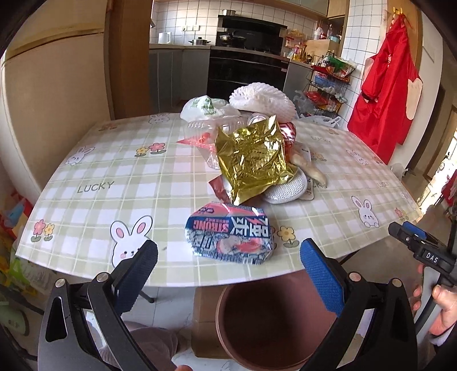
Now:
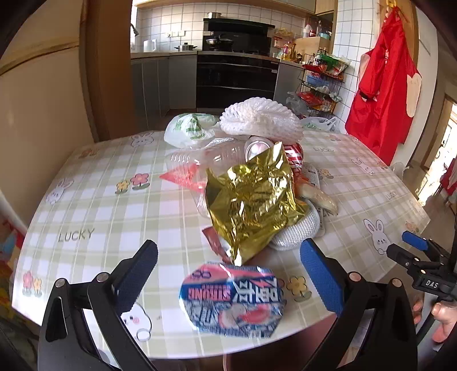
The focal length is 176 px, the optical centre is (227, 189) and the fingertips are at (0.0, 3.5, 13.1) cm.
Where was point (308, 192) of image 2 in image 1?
[299, 161]
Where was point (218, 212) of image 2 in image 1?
[223, 158]
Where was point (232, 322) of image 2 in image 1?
[228, 249]
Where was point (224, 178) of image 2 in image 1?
[230, 136]
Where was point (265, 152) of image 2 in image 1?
[262, 121]
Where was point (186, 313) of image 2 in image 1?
[189, 240]
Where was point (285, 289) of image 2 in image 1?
[276, 235]
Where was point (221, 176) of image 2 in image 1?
[228, 134]
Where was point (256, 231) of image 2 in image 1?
[253, 181]
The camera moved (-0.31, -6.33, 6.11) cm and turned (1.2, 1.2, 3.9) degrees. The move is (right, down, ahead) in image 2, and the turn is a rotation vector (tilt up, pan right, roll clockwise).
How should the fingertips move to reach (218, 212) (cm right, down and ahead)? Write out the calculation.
Same point in image 1: (223, 158)
Lens distortion: small
With the camera's turn undone = (223, 158) rotated by (-1.2, -1.2, -3.9) degrees = (217, 162)
Disparity in y = 162 - 212 = -50 px
Pixels from centre = 162 - 189 = -27 px
Depth = (focal length * move down - pixels from centre * move ahead) / disparity = (176 * (-6.33) - (-27) * 6.11) / (-50) = (-1114.08 - (-164.97)) / (-50) = -949.11 / (-50) = 19.0 cm
Right of the camera = (x - centre x) * depth / focal length = (218 - 227) * 19.0 / 176 = -1.0 cm
Down from the camera = (y - centre y) * depth / focal length = (212 - 189) * 19.0 / 176 = 2.5 cm
From the fingertips = (right, down, depth) - fingertips = (-1.0, 2.5, 19.0) - (0.0, 3.5, 13.1) = (-1.0, -1.0, 5.9) cm
Between the fingers? no
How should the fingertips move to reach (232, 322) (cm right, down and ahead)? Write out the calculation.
Same point in image 1: (228, 249)
Lens distortion: too large to triangulate
Depth by eye: about 14.9 cm
Right of the camera: about 0.5 cm
Down from the camera: about 14.2 cm
From the fingertips = (right, down, depth) - fingertips = (0.5, 14.2, 14.9) - (0.0, 3.5, 13.1) = (0.5, 10.7, 1.8) cm
Between the fingers? no
